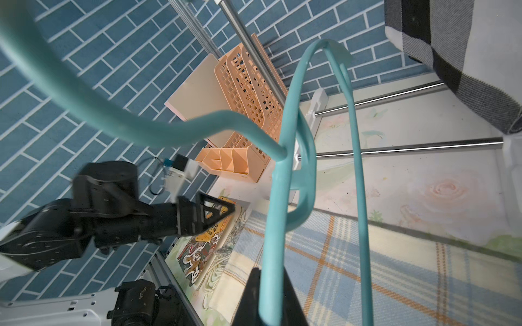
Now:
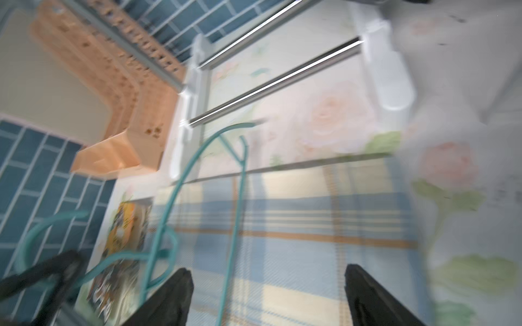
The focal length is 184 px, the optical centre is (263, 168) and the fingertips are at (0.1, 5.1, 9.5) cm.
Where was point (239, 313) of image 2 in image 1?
out of view
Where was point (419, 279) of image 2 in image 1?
out of view
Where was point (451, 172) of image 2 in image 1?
out of view
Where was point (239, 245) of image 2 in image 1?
[326, 276]
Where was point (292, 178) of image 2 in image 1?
[397, 240]
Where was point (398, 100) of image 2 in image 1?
out of view
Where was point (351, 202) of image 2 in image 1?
[462, 289]
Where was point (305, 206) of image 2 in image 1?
[407, 271]
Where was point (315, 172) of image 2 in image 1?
[426, 244]
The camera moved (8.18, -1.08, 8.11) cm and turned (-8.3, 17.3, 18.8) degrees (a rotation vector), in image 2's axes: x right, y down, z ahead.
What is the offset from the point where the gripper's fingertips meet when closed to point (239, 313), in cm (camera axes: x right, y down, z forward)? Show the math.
Same point in image 1: out of view, so can't triangulate
Depth by eye ≈ 23.0 cm
Right of the camera ≈ -3.1 cm
Down from the camera ≈ 16.9 cm
Offset = (right, down, depth) - fingertips = (-3.1, 16.9, 23.0) - (0.1, 5.1, 9.5) = (-3.2, 11.8, 13.5) cm
If I closed now, would that point be between the fingertips? no
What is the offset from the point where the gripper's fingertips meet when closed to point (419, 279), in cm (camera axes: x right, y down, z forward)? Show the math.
Same point in image 1: out of view, so can't triangulate
Depth by eye ≈ 16.4 cm
Right of the camera ≈ 13.9 cm
Down from the camera ≈ 9.2 cm
Offset = (right, down, depth) - fingertips = (13.9, 9.2, 16.4) - (0.1, 5.1, 9.5) = (13.8, 4.1, 6.9) cm
If I closed now, would that point be between the fingertips? no
